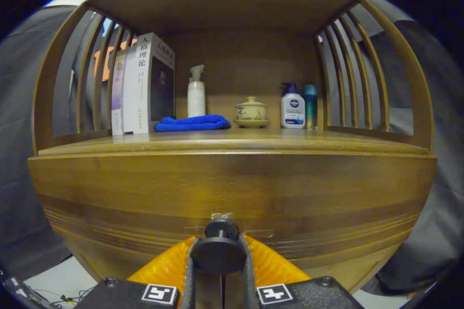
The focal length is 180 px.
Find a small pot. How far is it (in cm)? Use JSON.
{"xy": [251, 109], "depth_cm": 39.7}
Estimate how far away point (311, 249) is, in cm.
13.8
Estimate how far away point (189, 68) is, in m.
0.438
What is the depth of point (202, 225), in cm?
14.2
